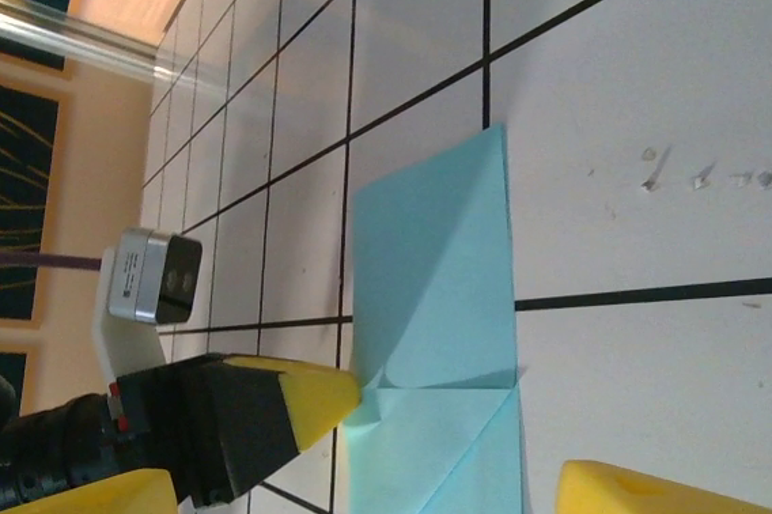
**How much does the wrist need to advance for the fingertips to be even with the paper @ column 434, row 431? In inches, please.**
Roughly 4.0 inches.

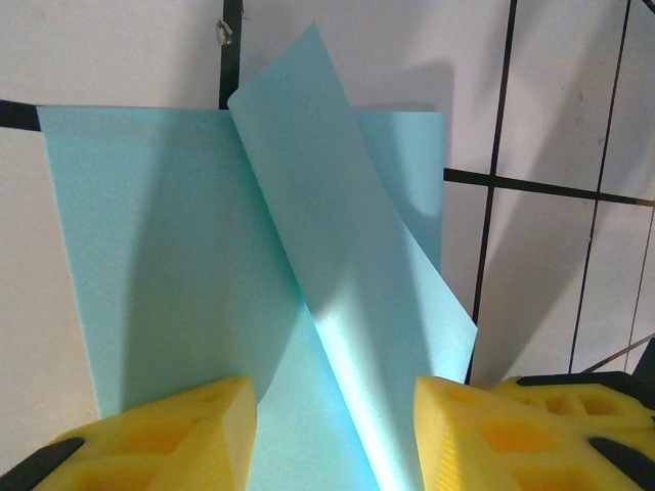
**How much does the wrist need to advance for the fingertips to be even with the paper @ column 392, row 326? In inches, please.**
Roughly 0.7 inches.

